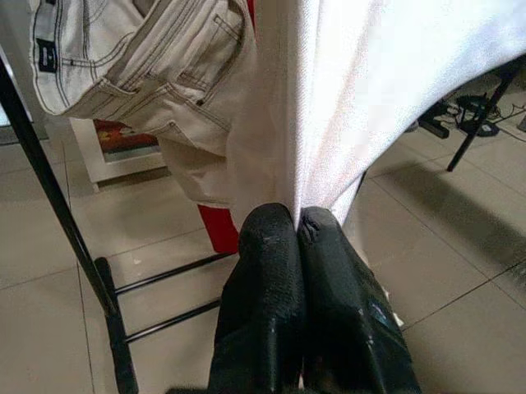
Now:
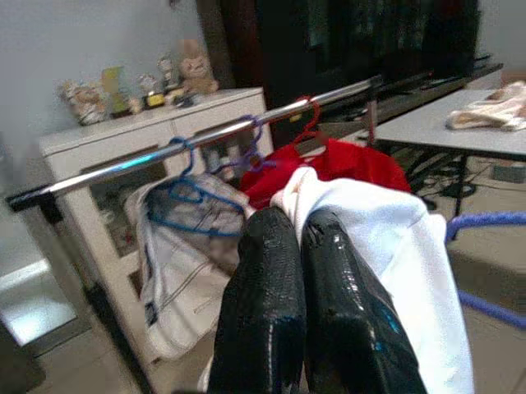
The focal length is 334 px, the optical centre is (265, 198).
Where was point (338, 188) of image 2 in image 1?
moved
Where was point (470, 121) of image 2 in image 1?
out of view
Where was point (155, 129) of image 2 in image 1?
out of view
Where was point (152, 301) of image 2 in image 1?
[51, 46]
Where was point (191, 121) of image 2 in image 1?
out of view
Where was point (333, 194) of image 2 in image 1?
moved
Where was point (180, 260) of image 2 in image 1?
[108, 16]
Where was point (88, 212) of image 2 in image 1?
out of view
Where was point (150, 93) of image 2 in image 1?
out of view
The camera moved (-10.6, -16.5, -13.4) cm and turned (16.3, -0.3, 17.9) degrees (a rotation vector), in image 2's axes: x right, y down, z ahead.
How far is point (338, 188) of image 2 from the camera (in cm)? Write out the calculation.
Same point in image 1: it moved, so can't triangulate
Depth ≈ 10.2 cm
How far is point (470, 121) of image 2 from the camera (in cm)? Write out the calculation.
Same point in image 1: out of view, so can't triangulate
Depth ≈ 95.7 cm
